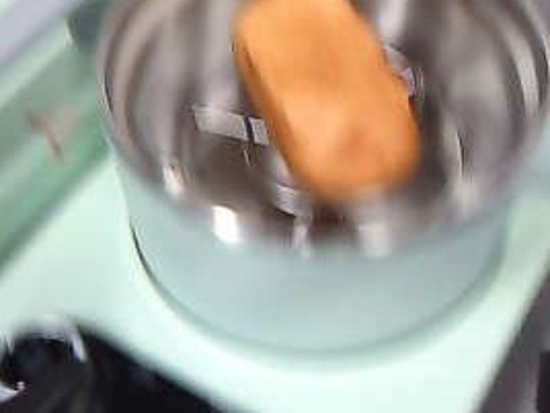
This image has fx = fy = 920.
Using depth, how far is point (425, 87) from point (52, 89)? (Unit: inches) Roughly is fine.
6
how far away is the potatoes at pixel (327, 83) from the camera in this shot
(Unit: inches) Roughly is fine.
12
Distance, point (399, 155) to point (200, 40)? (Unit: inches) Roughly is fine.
4
